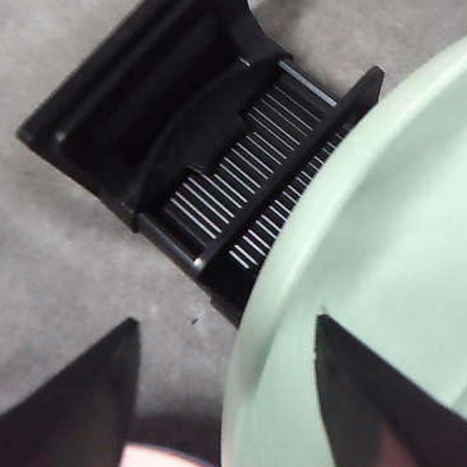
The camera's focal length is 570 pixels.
Query: Given the gripper's current pointing direction, how far ahead of the fingertips is the rack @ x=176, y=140? Tell me briefly.
Result: The rack: 15.5 cm.
Query: Given the gripper's current pointing direction, how far ahead of the fingertips is the green plate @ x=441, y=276? Tell me briefly.
Result: The green plate: 5.3 cm.
Query: How much left-right adjustment before the fingers are lined up with the rack? Tell me briefly.
Result: About 2.3 cm to the left, I think.
Query: left shift needed to align gripper with the green plate? (Y/N)
Result: N
